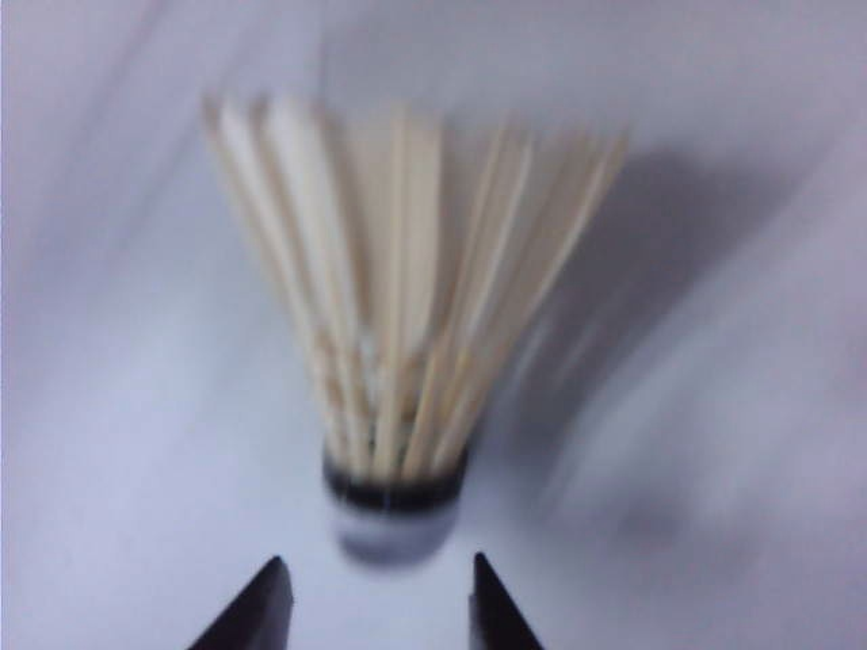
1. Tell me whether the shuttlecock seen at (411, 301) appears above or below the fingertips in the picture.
The shuttlecock seen at (411, 301) appears above the fingertips in the picture.
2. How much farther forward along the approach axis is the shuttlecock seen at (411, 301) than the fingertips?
The shuttlecock seen at (411, 301): 0.017 m.
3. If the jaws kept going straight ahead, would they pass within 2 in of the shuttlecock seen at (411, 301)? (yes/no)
yes
